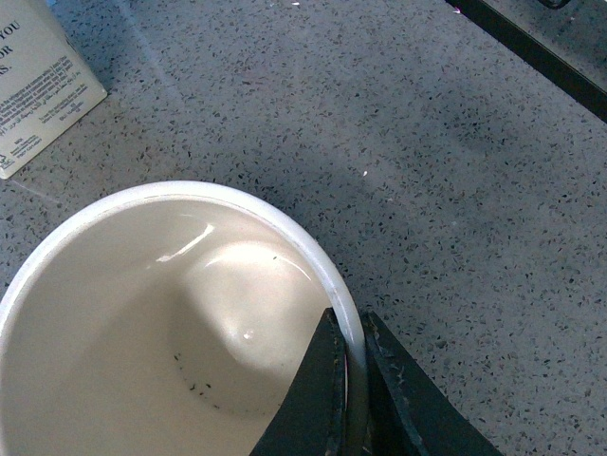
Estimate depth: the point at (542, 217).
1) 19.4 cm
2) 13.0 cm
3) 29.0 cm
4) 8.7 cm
1)

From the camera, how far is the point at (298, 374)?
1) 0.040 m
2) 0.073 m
2)

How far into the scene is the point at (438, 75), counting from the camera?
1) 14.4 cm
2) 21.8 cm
2)

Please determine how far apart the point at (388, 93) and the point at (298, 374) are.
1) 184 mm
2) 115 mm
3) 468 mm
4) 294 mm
1)

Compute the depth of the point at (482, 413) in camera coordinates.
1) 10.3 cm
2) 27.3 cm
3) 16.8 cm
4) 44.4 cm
3)

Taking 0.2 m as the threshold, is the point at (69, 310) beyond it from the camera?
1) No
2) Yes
1)

